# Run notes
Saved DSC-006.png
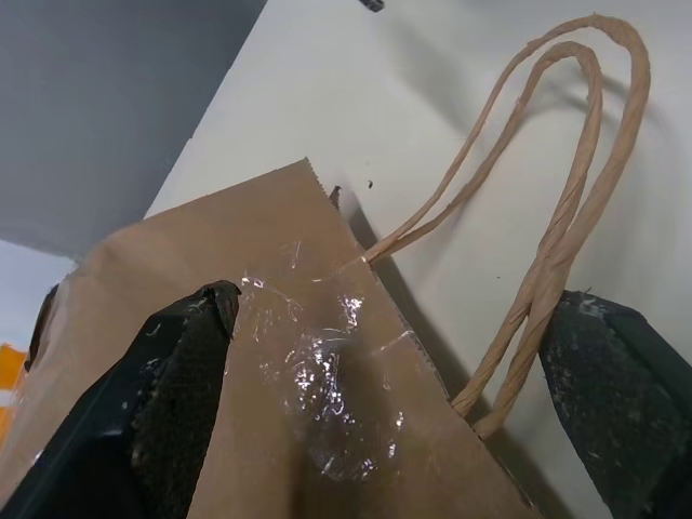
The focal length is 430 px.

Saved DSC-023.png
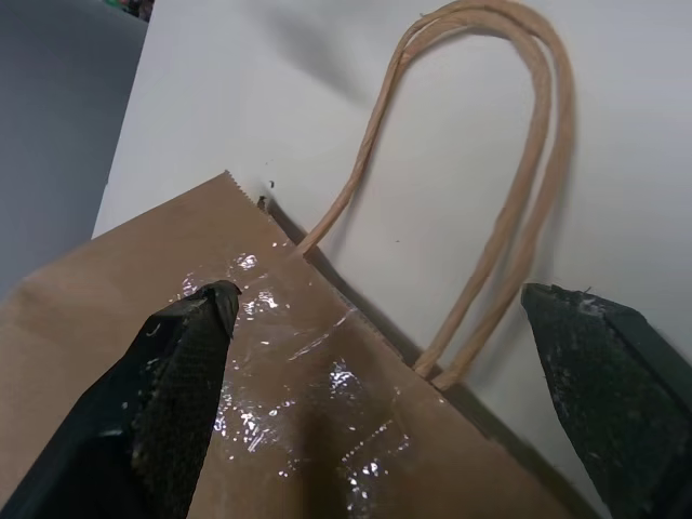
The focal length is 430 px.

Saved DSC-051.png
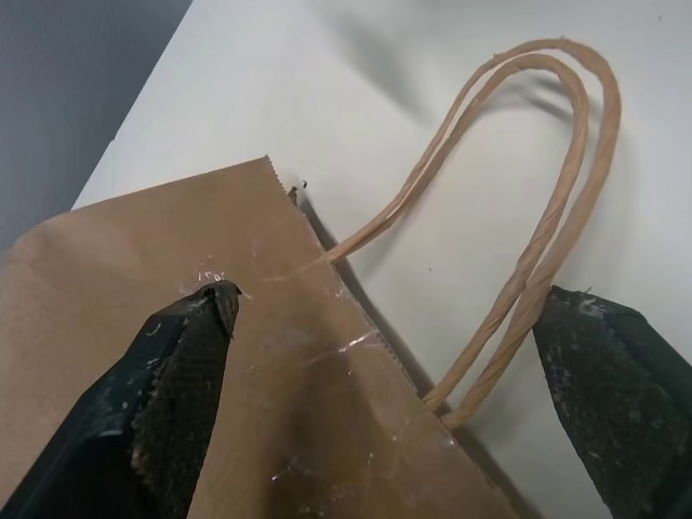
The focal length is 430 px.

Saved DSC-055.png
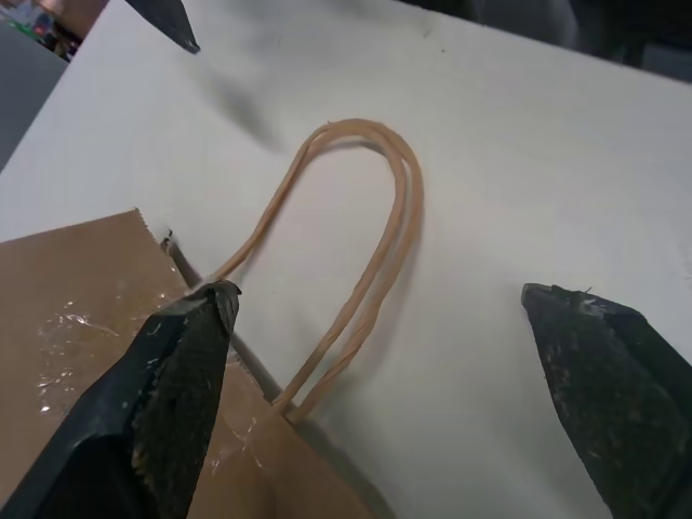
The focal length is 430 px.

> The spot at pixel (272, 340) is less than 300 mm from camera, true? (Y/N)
Y.
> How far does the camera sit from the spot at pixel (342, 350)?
131 mm.
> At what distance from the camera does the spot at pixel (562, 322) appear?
84 mm.
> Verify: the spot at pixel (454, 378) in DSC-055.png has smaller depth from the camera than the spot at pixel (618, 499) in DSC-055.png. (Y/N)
N.
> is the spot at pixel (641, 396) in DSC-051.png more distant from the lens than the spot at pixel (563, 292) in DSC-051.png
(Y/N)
N.
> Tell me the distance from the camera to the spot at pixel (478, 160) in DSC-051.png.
134 mm.
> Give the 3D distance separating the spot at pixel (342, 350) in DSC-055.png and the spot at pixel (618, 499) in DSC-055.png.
78 mm.
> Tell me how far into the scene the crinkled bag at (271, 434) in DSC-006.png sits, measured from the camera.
108 mm.
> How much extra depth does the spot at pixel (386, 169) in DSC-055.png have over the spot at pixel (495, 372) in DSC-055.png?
45 mm.
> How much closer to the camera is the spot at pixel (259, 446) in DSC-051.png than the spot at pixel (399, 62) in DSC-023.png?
40 mm.
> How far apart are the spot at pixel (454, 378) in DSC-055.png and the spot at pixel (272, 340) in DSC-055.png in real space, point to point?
66 mm.
